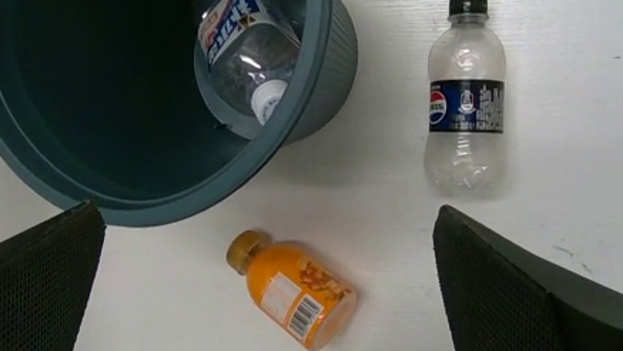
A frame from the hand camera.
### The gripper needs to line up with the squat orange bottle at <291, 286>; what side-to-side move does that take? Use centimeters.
right by 0.7 cm

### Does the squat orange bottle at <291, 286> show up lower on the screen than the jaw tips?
yes

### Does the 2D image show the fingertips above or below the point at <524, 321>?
above

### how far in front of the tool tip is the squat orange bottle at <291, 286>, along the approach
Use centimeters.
12.7 cm

